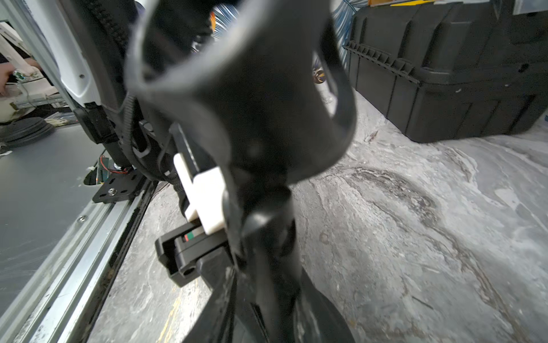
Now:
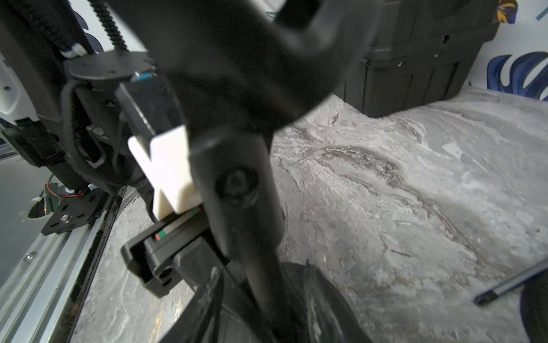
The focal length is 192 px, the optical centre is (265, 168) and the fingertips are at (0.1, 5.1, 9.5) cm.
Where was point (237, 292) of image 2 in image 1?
[248, 307]
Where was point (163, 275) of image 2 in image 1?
[186, 273]
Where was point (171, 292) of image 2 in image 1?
[190, 283]
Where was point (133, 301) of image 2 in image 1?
[157, 281]
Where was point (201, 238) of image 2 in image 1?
[222, 248]
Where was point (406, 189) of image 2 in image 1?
[441, 232]
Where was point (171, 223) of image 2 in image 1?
[199, 227]
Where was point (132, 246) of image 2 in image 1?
[164, 241]
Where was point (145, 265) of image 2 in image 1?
[173, 261]
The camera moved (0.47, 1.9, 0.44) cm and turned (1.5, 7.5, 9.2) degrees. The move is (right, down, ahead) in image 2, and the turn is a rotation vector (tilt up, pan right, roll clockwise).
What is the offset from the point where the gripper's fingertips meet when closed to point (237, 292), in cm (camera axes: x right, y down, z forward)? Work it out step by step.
Match in image 1: (248, 307)
Lens distortion: small
Without the rotation = (248, 307) rotated by (-1.5, -7.5, -9.2) degrees = (246, 320)
Disparity in y = 320 - 292 = 28 px
Pixels from centre = 320 - 168 = 152 px
Depth = (focal length * move down - pixels from centre * move ahead) / disparity = (192 * 1.9 - 152 * 0.44) / 28 = (364.8 - 66.88) / 28 = 297.92 / 28 = 10.6 cm
Right of the camera ≈ -1.5 cm
Down from the camera ≈ 6.4 cm
Offset = (right, down, depth) - fingertips = (-1.5, 6.4, 10.6) - (0.1, 5.1, 9.5) = (-1.6, 1.3, 1.1) cm
Would closing now pinch that exact spot? maybe
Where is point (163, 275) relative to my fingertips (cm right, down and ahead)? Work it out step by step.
Match in image 1: (186, 273)
Lens distortion: small
Without the rotation = (186, 273) rotated by (-1.5, -7.5, -9.2) degrees = (173, 301)
Disparity in y = 301 - 275 = 26 px
Pixels from centre = 301 - 168 = 133 px
Depth = (focal length * move down - pixels from centre * move ahead) / disparity = (192 * 1.9 - 133 * 0.44) / 26 = (364.8 - 58.52) / 26 = 306.28 / 26 = 11.8 cm
Right of the camera ≈ -6.3 cm
Down from the camera ≈ 6.2 cm
Offset = (right, down, depth) - fingertips = (-6.3, 6.2, 11.8) - (0.1, 5.1, 9.5) = (-6.4, 1.1, 2.3) cm
Would closing now pinch that exact spot? no
